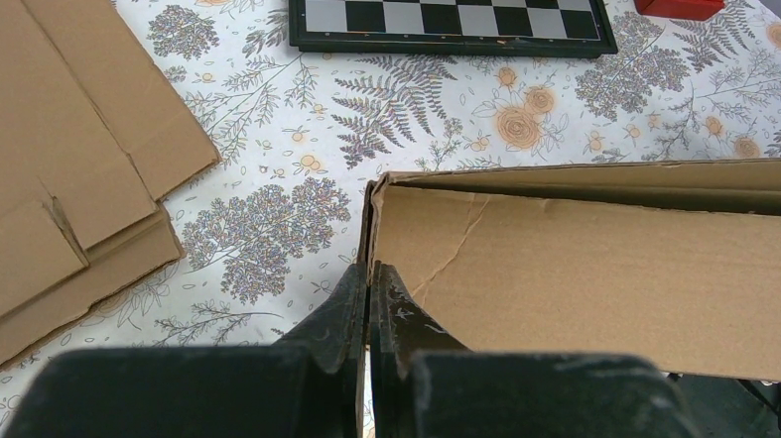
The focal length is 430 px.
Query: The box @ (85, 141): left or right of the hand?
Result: For the box @ (85, 141), it's left.
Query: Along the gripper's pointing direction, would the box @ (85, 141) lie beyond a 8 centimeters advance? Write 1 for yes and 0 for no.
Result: 1
